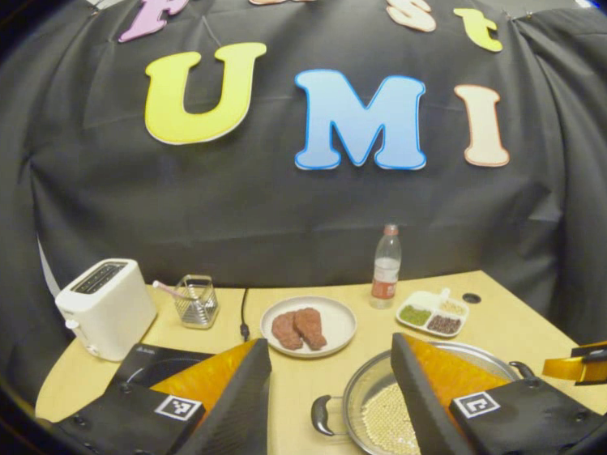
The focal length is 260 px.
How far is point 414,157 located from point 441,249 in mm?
343

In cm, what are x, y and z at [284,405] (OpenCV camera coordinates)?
(-4.0, 34.4, 34.3)

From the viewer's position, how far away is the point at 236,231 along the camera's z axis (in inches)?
27.13

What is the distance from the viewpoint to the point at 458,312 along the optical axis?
52.9 centimetres

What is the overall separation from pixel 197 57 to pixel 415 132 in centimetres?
65.7

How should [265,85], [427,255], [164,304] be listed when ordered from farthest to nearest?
[427,255] → [164,304] → [265,85]

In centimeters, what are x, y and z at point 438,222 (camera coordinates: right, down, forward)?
(40.6, -1.8, 70.3)

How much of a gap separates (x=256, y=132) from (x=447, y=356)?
0.639 meters

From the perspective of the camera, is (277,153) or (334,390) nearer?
(334,390)

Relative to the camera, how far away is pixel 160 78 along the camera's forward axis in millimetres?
520

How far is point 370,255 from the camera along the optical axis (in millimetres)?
732

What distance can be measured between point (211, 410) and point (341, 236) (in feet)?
2.149

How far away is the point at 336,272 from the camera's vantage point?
0.748 m

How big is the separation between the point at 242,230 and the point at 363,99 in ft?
1.683

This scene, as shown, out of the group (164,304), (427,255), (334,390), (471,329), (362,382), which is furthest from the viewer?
(427,255)

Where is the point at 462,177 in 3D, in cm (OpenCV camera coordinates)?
(47.2, -17.2, 65.7)

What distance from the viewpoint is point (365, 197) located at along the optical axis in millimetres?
673

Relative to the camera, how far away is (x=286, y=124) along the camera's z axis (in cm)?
60.3

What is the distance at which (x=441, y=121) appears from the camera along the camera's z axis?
1.991ft

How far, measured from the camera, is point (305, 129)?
23.98 inches

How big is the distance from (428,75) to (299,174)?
512 millimetres

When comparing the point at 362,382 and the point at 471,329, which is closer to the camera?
the point at 362,382
